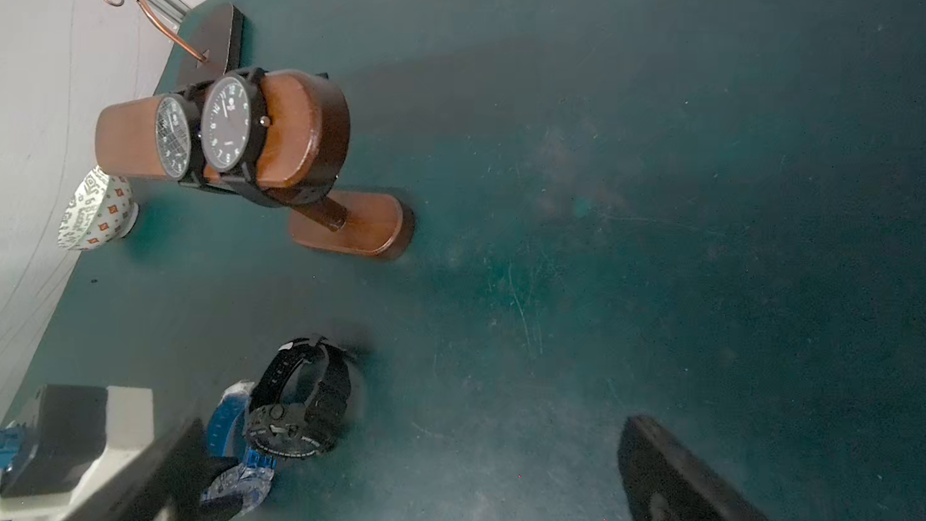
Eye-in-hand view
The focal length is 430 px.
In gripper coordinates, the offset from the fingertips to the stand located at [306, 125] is four centimetres to the left, four centimetres up and ten centimetres forward.
